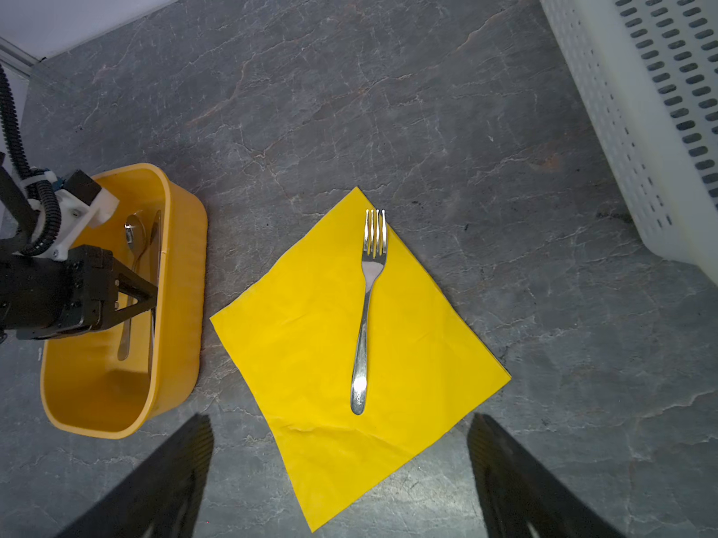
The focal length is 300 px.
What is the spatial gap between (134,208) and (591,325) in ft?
1.577

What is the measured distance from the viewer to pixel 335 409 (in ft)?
0.882

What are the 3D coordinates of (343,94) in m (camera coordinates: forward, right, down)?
(0.311, -0.017, -0.172)

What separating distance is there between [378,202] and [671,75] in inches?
8.86

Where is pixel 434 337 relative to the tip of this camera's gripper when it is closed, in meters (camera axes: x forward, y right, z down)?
(0.157, 0.068, 0.004)

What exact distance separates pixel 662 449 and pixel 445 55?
1.066 ft

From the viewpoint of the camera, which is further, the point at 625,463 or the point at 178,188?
the point at 178,188

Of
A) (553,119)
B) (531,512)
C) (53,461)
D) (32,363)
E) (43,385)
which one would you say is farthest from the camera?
(32,363)

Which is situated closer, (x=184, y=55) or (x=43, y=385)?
(x=43, y=385)

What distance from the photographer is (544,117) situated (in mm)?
254

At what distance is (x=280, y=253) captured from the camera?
30.8cm

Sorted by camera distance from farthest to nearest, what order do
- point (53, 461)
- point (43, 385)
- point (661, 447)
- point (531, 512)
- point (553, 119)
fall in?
point (53, 461) > point (43, 385) > point (553, 119) > point (661, 447) > point (531, 512)

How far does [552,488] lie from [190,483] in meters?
0.093

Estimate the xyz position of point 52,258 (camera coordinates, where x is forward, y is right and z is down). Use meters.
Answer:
(0.240, -0.262, -0.008)

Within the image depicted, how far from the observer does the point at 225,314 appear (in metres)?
0.304

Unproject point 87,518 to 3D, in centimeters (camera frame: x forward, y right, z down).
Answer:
(6.0, -5.6, 4.8)

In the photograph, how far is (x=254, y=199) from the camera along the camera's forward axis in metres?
0.326

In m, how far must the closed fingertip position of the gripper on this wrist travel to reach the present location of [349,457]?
0.191

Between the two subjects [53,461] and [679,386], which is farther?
[53,461]

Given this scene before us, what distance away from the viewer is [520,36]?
0.877ft

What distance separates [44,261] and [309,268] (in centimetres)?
21.7

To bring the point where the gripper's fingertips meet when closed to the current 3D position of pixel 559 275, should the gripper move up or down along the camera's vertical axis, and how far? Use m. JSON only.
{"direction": "up", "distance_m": 0.043}

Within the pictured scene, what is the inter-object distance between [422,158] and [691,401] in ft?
0.793

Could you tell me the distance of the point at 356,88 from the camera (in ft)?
1.009

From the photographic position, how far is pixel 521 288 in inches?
9.58

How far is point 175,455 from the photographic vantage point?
80 mm

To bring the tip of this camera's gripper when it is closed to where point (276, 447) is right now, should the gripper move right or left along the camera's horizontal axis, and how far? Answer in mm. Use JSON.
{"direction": "left", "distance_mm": 70}
